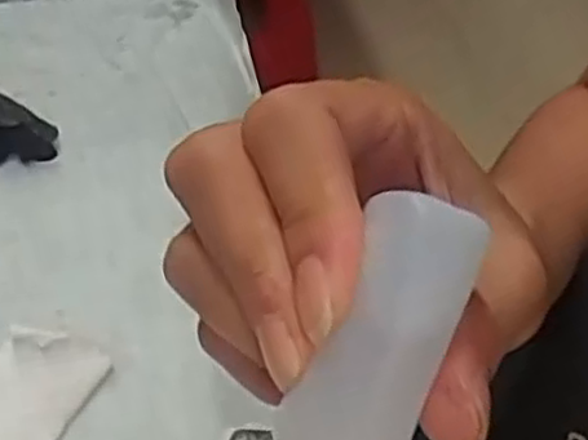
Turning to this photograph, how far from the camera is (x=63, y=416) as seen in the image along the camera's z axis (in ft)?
0.964

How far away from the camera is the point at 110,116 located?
39.8 cm

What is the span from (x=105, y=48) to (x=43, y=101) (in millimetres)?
46

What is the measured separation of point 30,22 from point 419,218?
1.137ft

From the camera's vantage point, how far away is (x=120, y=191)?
0.370m

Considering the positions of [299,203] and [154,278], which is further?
[154,278]

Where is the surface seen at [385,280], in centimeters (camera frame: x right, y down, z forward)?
(1.5, 1.0, 14.7)

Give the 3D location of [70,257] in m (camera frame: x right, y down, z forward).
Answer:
(-0.084, 0.014, 0.342)

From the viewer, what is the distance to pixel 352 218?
6.05 inches

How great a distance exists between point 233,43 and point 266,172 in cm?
29.1

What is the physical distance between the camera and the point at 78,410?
0.972ft

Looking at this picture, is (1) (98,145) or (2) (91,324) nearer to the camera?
(2) (91,324)

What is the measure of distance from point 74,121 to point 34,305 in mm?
101

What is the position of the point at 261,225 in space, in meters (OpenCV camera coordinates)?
(-0.006, 0.001, 0.161)

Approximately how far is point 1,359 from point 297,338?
0.181 meters

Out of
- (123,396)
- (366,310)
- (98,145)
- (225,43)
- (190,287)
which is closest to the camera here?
(366,310)

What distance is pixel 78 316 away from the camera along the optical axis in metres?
0.321

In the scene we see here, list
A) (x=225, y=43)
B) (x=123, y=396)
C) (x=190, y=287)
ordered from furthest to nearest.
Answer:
(x=225, y=43), (x=123, y=396), (x=190, y=287)

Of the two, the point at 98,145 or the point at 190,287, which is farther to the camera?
the point at 98,145

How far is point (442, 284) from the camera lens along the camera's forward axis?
0.481 ft

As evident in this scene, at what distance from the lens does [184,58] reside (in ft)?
1.430

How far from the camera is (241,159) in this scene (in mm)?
162

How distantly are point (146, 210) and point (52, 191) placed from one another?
40mm
